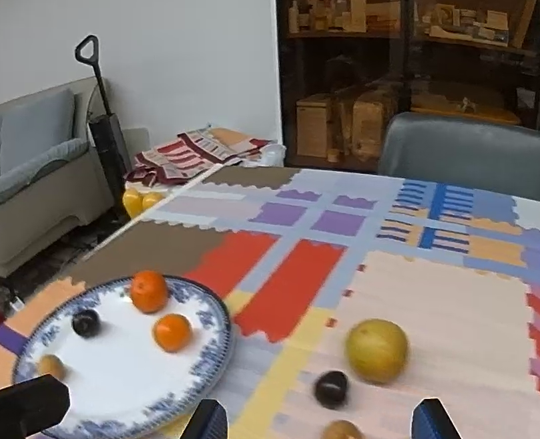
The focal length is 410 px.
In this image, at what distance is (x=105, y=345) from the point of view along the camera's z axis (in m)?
0.359

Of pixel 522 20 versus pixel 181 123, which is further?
pixel 181 123

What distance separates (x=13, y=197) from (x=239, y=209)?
5.053 feet

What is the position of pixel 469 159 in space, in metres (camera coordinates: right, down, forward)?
(0.347, -0.119, 0.668)

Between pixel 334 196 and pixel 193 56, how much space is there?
144.0cm

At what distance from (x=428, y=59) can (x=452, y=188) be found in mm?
758

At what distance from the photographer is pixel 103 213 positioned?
227.1cm

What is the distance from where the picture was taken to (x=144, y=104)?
2012mm

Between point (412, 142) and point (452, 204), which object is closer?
point (452, 204)

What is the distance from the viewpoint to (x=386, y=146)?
730 millimetres

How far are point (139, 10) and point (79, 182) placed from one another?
36.31 inches

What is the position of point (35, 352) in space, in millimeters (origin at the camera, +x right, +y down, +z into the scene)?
(-235, 117, 344)

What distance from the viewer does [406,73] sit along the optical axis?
1.181m

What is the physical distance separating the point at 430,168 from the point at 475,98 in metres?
0.677

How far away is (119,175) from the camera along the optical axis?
2016 mm

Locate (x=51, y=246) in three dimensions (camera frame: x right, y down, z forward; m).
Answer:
(-1.276, 0.104, 2.164)

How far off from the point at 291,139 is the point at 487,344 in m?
1.222

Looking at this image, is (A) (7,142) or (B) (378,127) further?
(A) (7,142)

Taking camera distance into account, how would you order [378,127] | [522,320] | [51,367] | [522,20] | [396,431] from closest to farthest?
1. [396,431]
2. [51,367]
3. [522,320]
4. [522,20]
5. [378,127]

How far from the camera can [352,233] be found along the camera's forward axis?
51.3cm

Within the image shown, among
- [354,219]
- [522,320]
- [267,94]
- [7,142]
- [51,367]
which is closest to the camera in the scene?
[51,367]

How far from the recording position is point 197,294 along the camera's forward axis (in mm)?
402

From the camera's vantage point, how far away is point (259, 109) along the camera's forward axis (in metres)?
1.776
